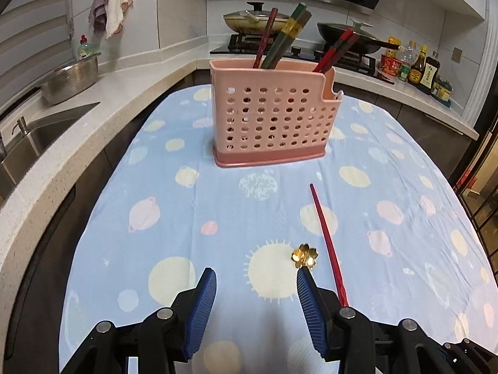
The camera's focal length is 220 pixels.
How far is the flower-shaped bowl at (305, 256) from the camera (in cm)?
23.7
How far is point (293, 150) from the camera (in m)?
0.32
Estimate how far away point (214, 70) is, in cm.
19.8
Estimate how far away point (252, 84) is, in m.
0.22
